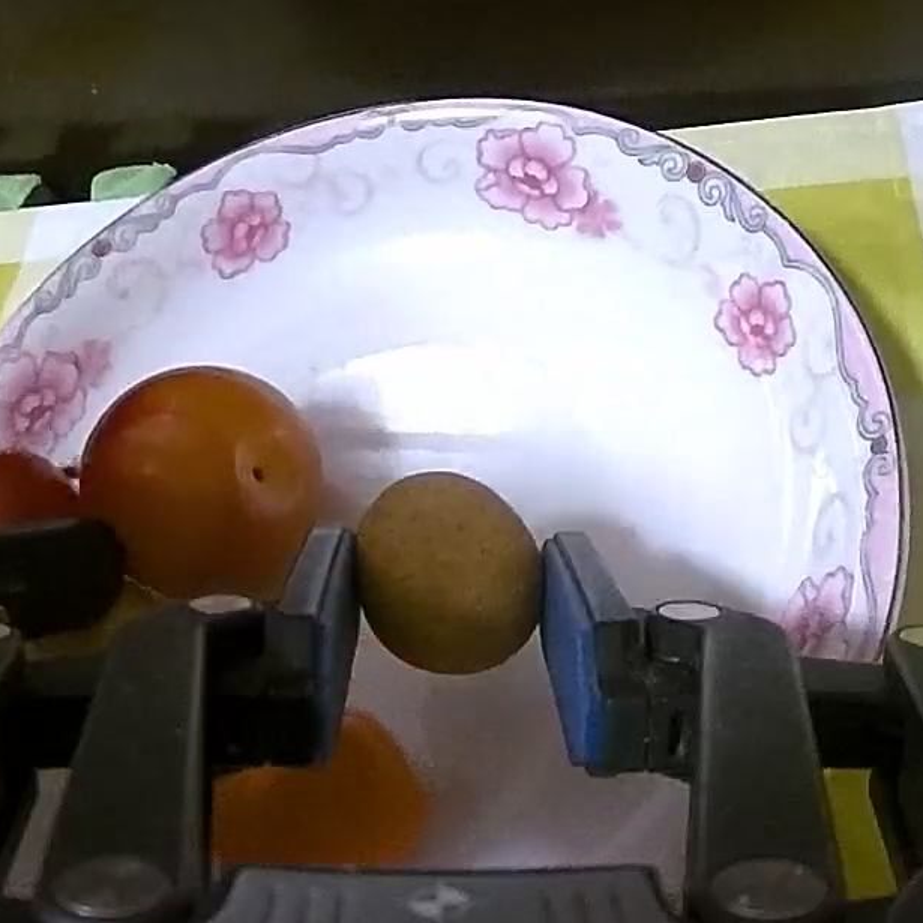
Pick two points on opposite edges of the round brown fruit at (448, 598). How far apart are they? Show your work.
Real size ≈ 2.6 cm
Opposite edges: (448, 473), (448, 676)
Size in the image = 676 - 473 = 203 px
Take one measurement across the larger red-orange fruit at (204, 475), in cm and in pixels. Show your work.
Real size ≈ 4.2 cm
Opposite edges: (144, 584), (259, 378)
Size in the image = √((259 - 144)² + (584 - 378)²) = 236 px
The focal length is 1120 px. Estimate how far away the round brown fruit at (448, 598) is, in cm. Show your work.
Distance from the camera = focal length × real size / size in the image = 1120 × 2.6 / 203 = 14.3 cm
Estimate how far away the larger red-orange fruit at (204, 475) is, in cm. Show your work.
Distance from the camera = focal length × real size / size in the image = 1120 × 4.2 / 236 = 19.9 cm
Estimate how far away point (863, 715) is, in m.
0.087
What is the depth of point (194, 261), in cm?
24.1
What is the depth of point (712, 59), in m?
0.241
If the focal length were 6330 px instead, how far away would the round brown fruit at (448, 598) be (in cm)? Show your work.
Distance from the camera = focal length × real size / size in the image = 6330 × 2.6 / 203 = 81.1 cm
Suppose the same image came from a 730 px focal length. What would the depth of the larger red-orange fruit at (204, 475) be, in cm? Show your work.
Distance from the camera = focal length × real size / size in the image = 730 × 4.2 / 236 = 13.0 cm
